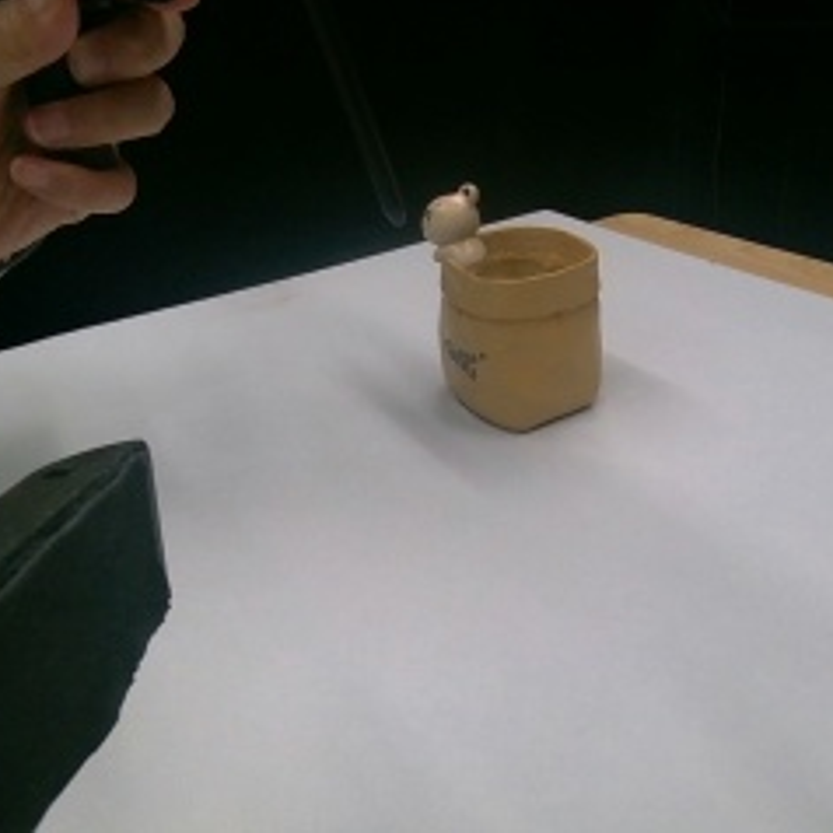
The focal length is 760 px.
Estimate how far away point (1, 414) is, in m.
0.426
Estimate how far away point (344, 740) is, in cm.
22.2
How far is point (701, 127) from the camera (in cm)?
142.7
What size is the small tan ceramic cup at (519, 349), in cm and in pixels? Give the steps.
Actual span ≈ 10.3 cm
Opposite edges: (519, 229), (519, 432)
Span in the image = 432 - 229 = 203 px
